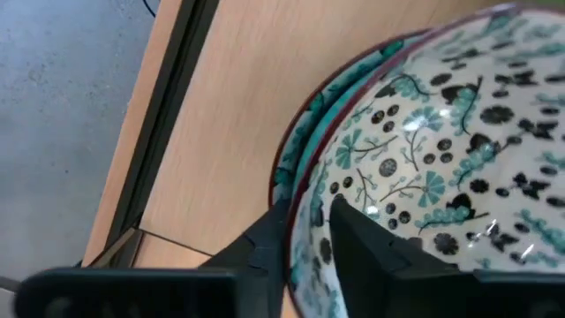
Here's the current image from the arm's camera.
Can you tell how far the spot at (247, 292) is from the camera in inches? approx. 1.5 inches
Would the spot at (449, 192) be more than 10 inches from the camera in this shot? no
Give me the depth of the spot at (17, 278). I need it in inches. approx. 45.1 inches
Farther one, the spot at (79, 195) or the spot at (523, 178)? the spot at (79, 195)
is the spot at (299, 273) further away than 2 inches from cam yes
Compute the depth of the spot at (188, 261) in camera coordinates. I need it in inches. approx. 7.6 inches
